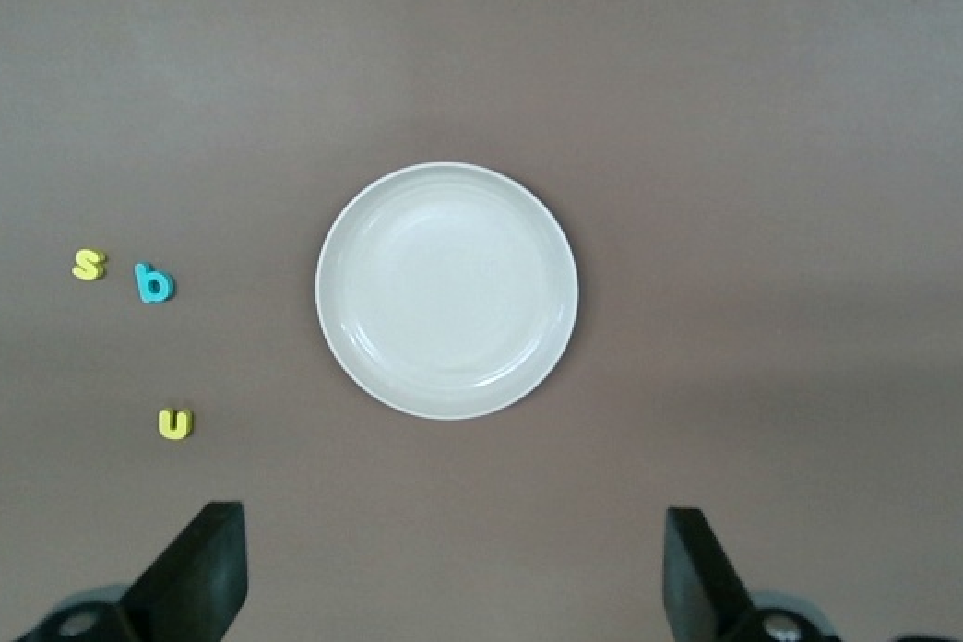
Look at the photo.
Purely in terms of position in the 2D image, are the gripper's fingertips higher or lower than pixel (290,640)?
Higher.

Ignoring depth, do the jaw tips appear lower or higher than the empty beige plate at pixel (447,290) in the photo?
Lower.

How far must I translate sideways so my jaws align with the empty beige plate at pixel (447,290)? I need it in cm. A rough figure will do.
Left by 3 cm.

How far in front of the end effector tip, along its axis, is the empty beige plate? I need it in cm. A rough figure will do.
~40 cm.

